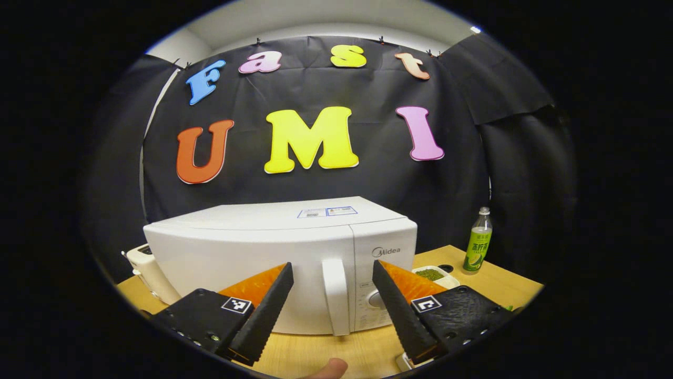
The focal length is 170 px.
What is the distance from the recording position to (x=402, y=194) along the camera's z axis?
597 mm

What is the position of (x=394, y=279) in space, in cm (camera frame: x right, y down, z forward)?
(4.3, 7.3, 10.3)

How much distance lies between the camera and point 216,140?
1.758ft

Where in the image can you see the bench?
[505,287]

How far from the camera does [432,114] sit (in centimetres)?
61.4

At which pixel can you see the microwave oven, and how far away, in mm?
(277, 259), 148 mm

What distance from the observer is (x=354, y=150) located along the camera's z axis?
593mm

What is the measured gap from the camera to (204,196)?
0.537 m

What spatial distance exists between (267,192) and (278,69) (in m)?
0.658

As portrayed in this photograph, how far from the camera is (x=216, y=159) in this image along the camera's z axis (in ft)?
1.768

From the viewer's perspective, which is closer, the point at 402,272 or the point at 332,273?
the point at 402,272

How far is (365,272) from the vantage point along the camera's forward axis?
158 millimetres

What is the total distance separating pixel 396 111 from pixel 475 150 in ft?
1.602

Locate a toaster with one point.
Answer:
[150,268]

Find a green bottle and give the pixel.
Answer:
(477, 242)

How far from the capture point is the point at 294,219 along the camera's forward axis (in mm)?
213

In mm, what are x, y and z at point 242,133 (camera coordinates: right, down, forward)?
(-366, -260, 555)

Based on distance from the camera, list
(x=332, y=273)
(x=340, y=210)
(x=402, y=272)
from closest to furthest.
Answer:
(x=402, y=272) → (x=332, y=273) → (x=340, y=210)

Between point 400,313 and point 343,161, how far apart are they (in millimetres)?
560

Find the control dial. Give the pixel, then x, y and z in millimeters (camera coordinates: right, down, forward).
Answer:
[376, 299], at (50, 149, 163)

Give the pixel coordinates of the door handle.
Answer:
(335, 295)

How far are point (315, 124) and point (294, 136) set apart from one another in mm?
97

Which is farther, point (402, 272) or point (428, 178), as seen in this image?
point (428, 178)
